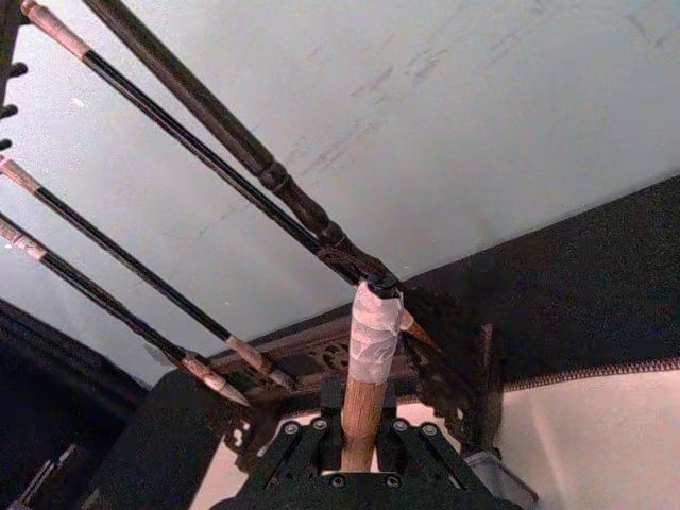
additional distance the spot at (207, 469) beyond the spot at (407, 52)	191 millimetres
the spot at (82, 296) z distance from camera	762 millimetres
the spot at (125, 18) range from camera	163 millimetres
